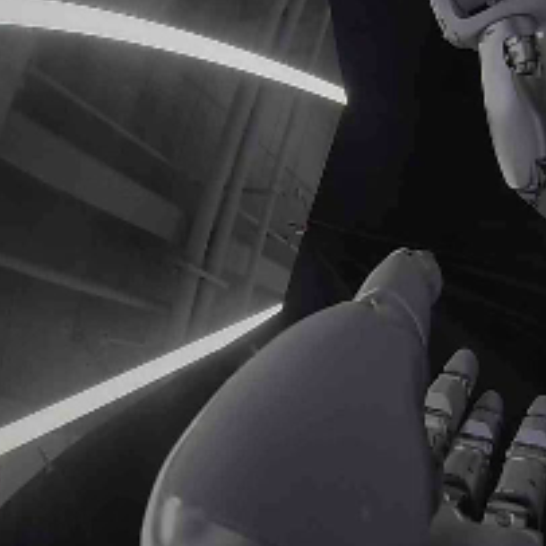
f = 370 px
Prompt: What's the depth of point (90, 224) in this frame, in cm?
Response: Approximately 204 centimetres

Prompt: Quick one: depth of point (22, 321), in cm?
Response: Approximately 195 centimetres

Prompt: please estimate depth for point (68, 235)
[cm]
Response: Approximately 198 centimetres

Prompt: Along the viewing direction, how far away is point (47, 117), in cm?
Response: Approximately 183 centimetres

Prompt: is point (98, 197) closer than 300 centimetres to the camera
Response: Yep

